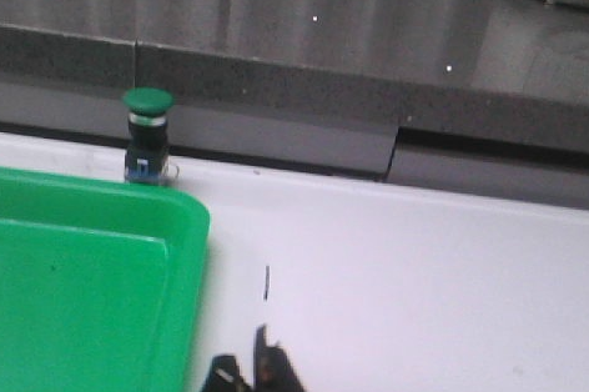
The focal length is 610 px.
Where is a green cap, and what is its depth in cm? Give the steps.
Position in the image: (145, 101)
Endpoints: (124, 101), (172, 101)
Span in the image = 172 - 124 = 48 px
Real span ≈ 3.5 cm
Distance = focal length · real span / span in the image = 610 · 3.5 / 48 = 44.5 cm
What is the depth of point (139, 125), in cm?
45.1
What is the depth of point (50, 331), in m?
0.34
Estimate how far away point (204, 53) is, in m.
0.50
